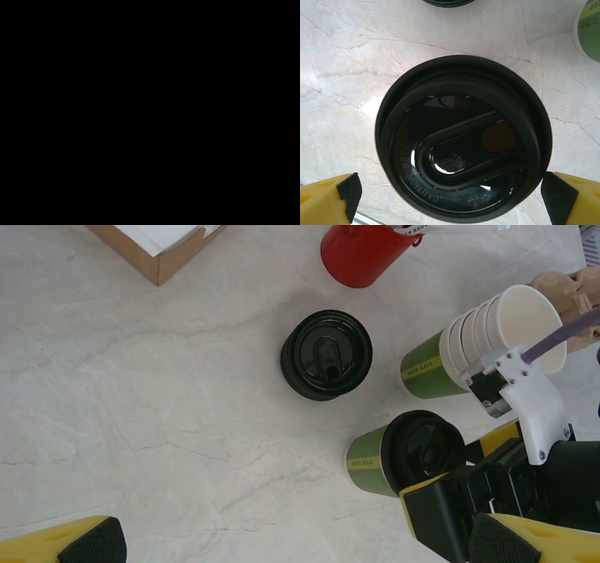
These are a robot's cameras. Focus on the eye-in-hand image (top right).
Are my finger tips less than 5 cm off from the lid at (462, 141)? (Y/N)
Y
